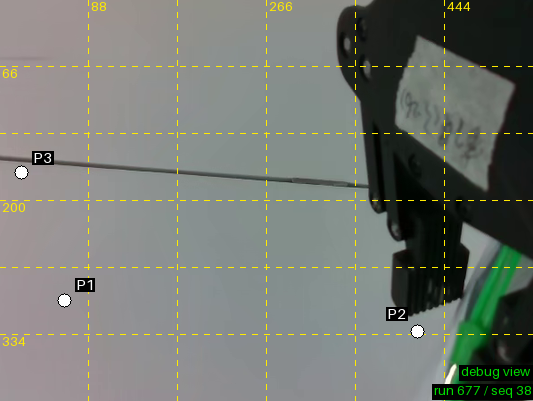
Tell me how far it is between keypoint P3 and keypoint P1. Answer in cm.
10
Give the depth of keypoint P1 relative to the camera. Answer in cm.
39
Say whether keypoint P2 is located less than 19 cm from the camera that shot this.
no
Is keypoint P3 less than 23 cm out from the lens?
no
